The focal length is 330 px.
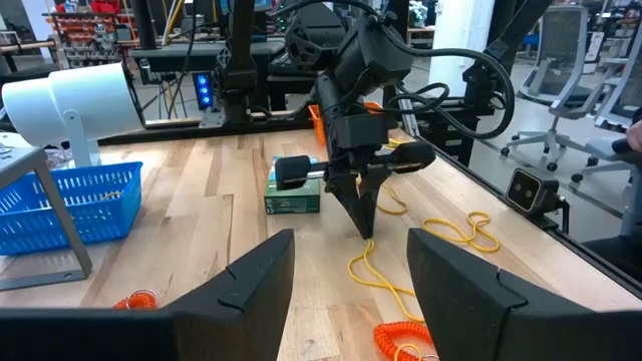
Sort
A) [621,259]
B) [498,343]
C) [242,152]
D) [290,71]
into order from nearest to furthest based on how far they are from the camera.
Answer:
[498,343]
[621,259]
[242,152]
[290,71]

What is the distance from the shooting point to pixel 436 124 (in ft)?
2.71

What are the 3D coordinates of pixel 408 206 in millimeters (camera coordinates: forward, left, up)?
(440, -115, -30)

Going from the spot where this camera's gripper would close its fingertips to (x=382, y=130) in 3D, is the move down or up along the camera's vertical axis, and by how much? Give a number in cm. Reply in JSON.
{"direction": "up", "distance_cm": 7.4}

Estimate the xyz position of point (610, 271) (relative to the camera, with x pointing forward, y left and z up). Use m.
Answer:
(0.321, -0.286, -0.087)

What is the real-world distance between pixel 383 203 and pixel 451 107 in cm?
52.2

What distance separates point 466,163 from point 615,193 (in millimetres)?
2009

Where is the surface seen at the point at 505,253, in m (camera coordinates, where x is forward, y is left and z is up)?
(0.347, -0.195, -0.075)

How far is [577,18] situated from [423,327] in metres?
3.11

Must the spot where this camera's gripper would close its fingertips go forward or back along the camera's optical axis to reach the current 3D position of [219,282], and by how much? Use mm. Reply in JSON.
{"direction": "back", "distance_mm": 42}

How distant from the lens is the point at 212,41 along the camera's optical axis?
3.840 feet

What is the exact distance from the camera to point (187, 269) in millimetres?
335

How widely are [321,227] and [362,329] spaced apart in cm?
15.3

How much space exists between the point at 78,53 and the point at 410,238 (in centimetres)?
556.9

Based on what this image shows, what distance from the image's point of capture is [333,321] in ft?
0.90

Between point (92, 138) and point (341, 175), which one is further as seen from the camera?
point (92, 138)

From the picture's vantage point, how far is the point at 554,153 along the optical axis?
2788 mm

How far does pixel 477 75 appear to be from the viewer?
81.3 cm

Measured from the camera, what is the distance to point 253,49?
3.507ft

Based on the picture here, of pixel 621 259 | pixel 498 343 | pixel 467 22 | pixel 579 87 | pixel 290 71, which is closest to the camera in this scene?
pixel 498 343

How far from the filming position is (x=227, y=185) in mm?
507

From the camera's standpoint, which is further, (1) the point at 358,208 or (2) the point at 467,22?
(2) the point at 467,22

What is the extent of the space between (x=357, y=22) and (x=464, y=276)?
0.33 meters

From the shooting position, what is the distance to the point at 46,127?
45.1cm

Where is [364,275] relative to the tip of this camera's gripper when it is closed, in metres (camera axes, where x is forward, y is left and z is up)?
(0.213, -0.031, -0.072)

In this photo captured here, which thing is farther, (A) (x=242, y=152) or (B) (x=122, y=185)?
(A) (x=242, y=152)

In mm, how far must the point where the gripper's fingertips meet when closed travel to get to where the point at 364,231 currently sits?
269
